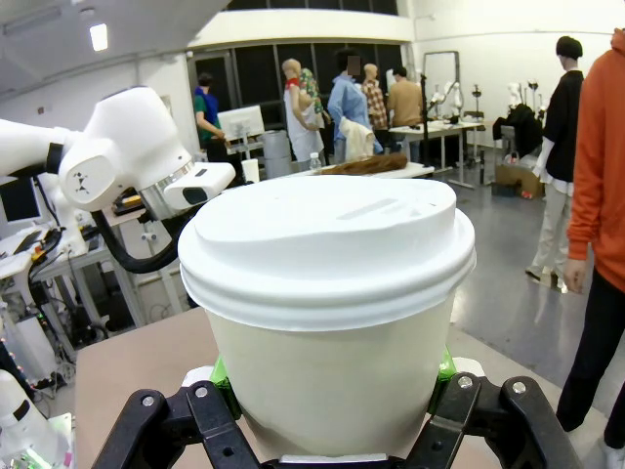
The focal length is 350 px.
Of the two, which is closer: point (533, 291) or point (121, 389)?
point (121, 389)

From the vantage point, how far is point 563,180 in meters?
1.886

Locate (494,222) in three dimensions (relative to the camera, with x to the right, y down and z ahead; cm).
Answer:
(190.9, -20.7, 341.1)

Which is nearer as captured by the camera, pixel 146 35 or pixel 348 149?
pixel 348 149

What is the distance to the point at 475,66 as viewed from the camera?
599.6 cm

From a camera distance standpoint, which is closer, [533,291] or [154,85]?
[533,291]

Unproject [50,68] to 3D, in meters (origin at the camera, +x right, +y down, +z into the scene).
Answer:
(-3.798, -2.499, 3.666)

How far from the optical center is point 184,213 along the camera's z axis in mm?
448

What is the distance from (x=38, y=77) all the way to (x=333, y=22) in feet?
18.501

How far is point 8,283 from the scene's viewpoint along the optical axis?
1.649 meters

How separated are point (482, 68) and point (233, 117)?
488.8 centimetres

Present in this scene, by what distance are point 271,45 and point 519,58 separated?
468.9cm

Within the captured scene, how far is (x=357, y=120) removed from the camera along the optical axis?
274.5cm

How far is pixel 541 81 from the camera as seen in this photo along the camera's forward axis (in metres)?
4.923

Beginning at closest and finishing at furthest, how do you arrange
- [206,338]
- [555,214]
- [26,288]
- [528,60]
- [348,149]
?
[206,338] → [26,288] → [555,214] → [348,149] → [528,60]

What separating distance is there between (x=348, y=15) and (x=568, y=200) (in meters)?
6.464

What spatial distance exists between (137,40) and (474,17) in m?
6.098

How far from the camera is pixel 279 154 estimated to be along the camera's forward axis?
4662mm

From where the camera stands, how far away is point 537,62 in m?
4.850

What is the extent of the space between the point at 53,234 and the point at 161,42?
12.794 feet

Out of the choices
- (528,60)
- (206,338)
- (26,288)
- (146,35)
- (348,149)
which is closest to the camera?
(206,338)

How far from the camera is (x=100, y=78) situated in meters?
4.743

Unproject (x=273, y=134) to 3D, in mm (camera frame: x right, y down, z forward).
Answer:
(-532, -1456, 4654)
